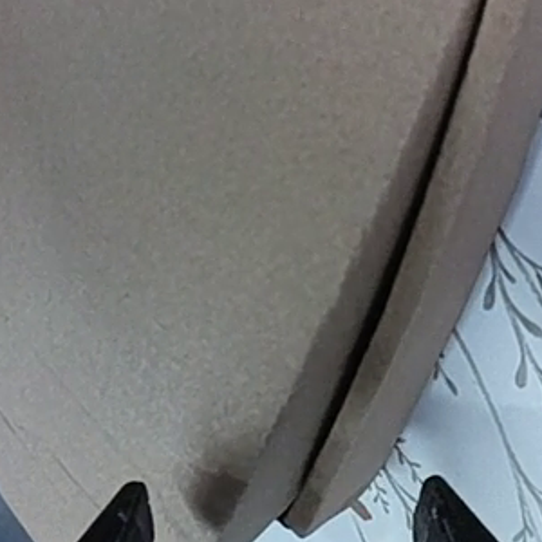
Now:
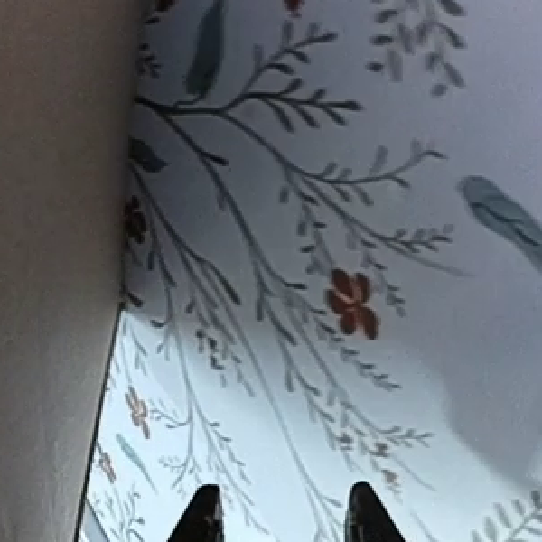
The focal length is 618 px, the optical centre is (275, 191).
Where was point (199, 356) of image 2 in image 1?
hidden
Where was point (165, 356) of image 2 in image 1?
hidden
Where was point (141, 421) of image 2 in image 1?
hidden
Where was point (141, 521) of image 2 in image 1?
hidden
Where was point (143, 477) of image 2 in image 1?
hidden
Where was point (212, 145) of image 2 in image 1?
hidden
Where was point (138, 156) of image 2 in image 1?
hidden
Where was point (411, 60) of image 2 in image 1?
out of view
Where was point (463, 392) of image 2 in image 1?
out of view
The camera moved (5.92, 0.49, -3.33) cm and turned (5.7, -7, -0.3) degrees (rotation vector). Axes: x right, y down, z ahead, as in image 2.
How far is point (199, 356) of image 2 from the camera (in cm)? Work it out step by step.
Same point in image 1: hidden, so can't triangulate
Depth by eye ≈ 16.4 cm
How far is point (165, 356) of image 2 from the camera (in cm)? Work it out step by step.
Same point in image 1: hidden, so can't triangulate
Depth by eye ≈ 18.1 cm
